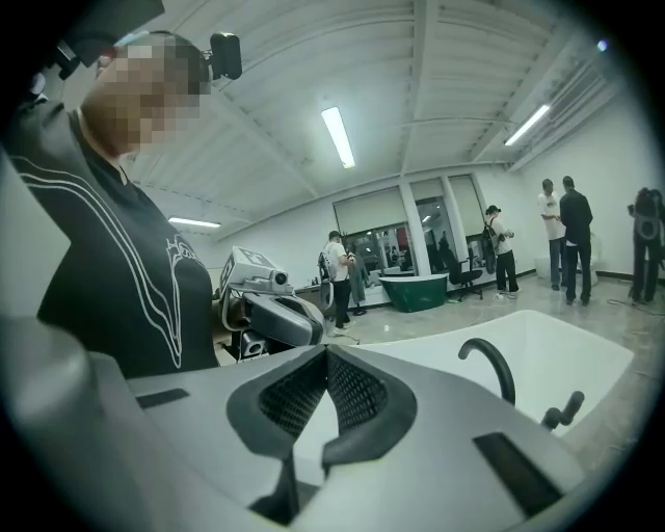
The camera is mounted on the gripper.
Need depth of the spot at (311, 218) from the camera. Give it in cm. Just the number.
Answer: 347.9
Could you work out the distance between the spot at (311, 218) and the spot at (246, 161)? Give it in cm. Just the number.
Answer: 185.2
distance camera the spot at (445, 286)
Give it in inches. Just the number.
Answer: 94.0
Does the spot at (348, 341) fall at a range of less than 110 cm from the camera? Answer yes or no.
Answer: no
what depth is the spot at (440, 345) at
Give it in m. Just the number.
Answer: 0.688
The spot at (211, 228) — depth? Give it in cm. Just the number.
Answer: 363.2
